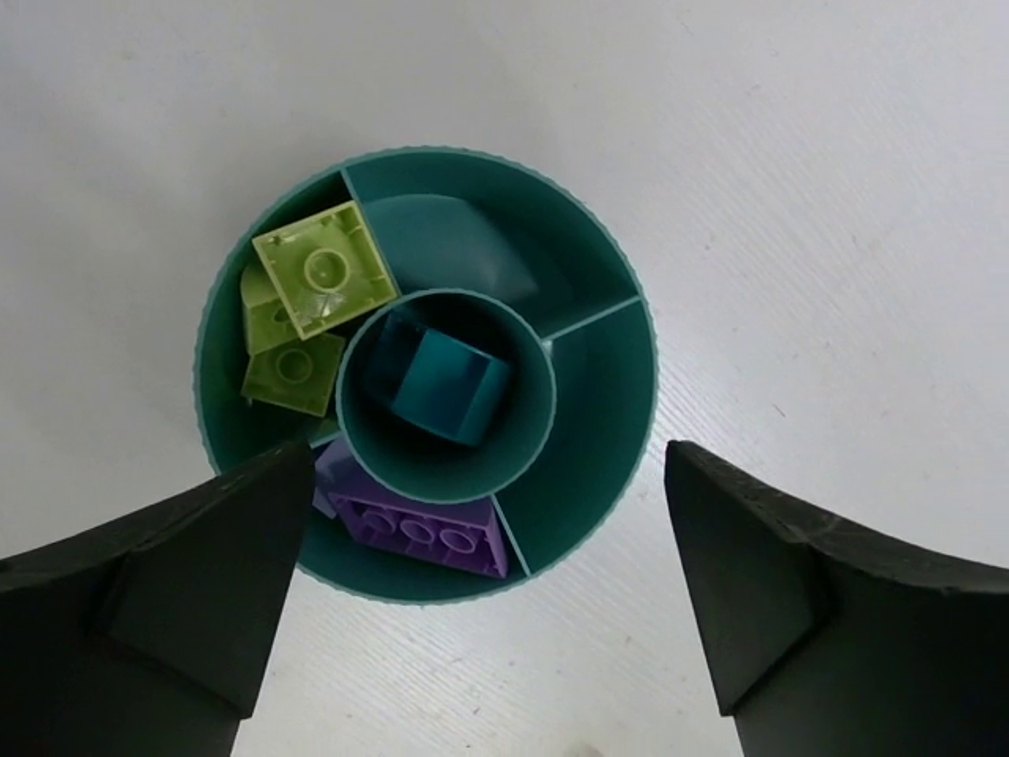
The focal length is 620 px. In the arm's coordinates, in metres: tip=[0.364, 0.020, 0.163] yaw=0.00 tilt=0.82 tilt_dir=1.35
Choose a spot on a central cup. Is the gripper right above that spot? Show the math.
Central cup: at (426, 466)
Spot straight below the gripper: (451, 420)
Gap right in the picture ≈ -0.008 m
Gap up in the picture ≈ -0.015 m
Picture right, in the arm's axes = (cos(yaw), sin(yaw)) = (cos(0.00), sin(0.00)) = (1.000, 0.000)
Picture up, in the arm's axes = (-sin(yaw), cos(yaw)) = (0.000, 1.000)
Move = gap right × picture right + gap up × picture up = -0.008 × (1.000, 0.000) + (-0.015) × (0.000, 1.000) = (-0.008, -0.015) m
Target = tip + move = (0.364, 0.020) + (-0.008, -0.015) = (0.356, 0.005) m
Length of the move = √((-0.008)² + (-0.015)²) = 0.017 m
Lined up (within 0.02 m)? 0.017 < 0.02, so yes
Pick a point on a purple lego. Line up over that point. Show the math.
Purple lego: at (446, 535)
Spot straight below the gripper: (451, 420)
Gap right in the picture ≈ -0.002 m
Gap up in the picture ≈ -0.040 m
Picture right, in the arm's axes = (cos(yaw), sin(yaw)) = (cos(0.00), sin(0.00)) = (1.000, 0.000)
Picture up, in the arm's axes = (-sin(yaw), cos(yaw)) = (0.000, 1.000)
Move = gap right × picture right + gap up × picture up = -0.002 × (1.000, 0.000) + (-0.040) × (0.000, 1.000) = (-0.002, -0.040) m
Target = tip + move = (0.364, 0.020) + (-0.002, -0.040) = (0.362, -0.020) m
Length of the move = √((-0.002)² + (-0.040)²) = 0.040 m
Already lined up (within 0.02 m)? 0.040 ≥ 0.02, so no
